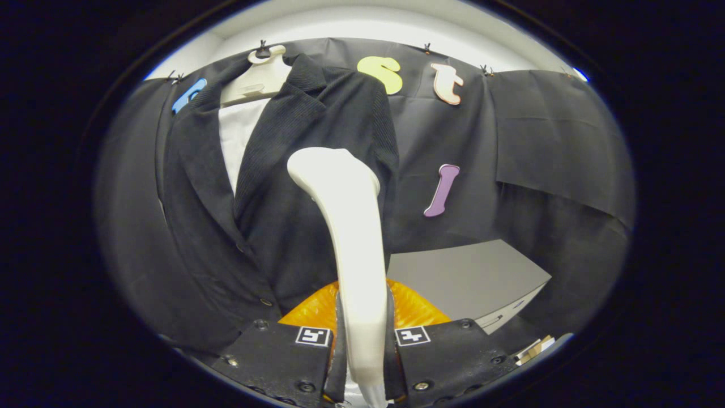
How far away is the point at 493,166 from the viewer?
2.710 feet

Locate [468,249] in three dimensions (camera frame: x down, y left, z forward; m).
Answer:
(0.176, -0.361, 0.563)

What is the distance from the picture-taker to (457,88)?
0.68m

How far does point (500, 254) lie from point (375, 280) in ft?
2.09

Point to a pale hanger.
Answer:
(257, 76)

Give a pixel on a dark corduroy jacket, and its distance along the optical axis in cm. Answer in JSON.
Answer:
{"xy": [272, 198], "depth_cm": 20.6}

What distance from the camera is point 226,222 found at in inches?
7.15

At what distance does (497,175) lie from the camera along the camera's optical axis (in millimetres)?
824

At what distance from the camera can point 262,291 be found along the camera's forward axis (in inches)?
8.49

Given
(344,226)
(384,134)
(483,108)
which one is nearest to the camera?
(344,226)

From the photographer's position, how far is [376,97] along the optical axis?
23.3cm

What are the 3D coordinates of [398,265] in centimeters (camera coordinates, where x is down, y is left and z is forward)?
(19.2, -8.7, 48.4)

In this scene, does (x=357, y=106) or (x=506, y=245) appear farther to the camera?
(x=506, y=245)

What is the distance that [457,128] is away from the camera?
0.77m

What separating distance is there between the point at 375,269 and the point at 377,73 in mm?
867

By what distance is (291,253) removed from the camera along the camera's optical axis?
222mm

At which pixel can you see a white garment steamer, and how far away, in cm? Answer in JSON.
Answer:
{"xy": [345, 226], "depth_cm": 11.5}

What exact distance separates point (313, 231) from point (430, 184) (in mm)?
724

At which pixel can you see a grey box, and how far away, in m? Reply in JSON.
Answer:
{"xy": [464, 277], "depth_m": 0.406}

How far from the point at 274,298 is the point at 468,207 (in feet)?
3.29

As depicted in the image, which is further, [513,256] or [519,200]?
[519,200]
